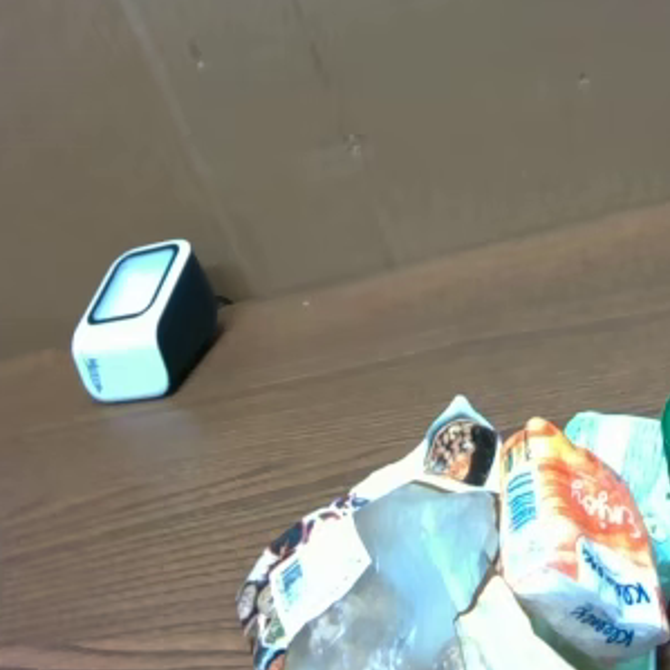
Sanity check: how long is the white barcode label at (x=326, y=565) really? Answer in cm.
4.7
